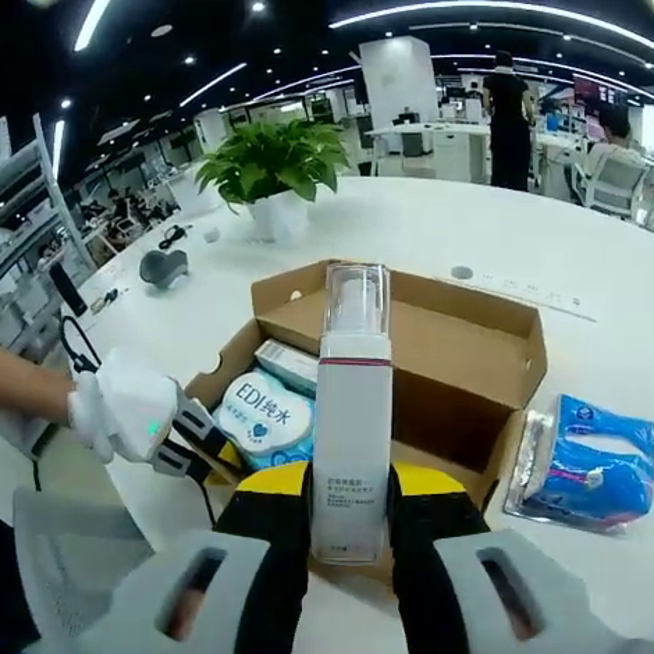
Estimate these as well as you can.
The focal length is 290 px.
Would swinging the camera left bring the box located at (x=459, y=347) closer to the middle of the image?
no
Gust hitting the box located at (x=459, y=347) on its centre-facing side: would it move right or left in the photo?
right
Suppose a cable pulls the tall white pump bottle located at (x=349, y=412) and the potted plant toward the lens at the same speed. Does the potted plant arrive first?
no
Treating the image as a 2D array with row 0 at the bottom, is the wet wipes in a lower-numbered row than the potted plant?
yes
